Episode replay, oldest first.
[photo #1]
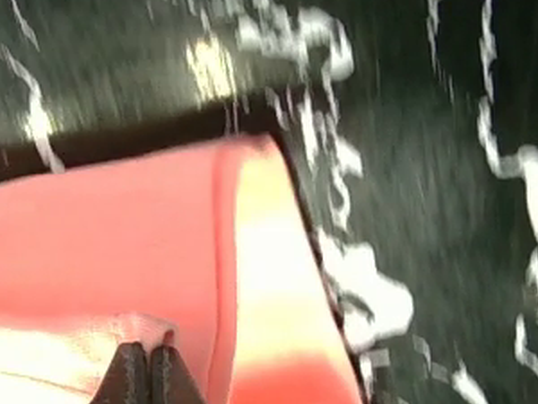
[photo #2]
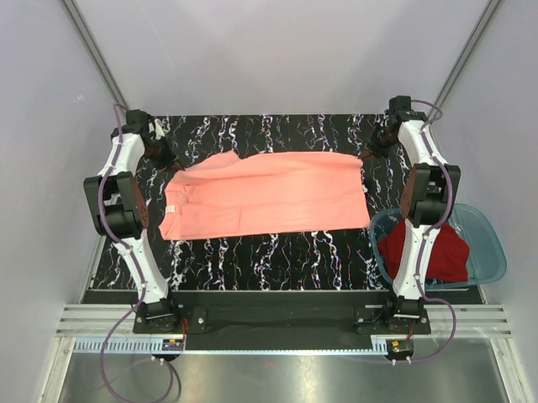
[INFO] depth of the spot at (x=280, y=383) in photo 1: 23.0cm
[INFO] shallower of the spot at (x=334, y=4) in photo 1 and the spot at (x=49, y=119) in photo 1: the spot at (x=334, y=4) in photo 1
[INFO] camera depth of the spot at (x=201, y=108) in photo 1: 20.9cm
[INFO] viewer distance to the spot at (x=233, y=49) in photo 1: 19.8cm
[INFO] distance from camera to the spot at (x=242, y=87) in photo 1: 20.2cm
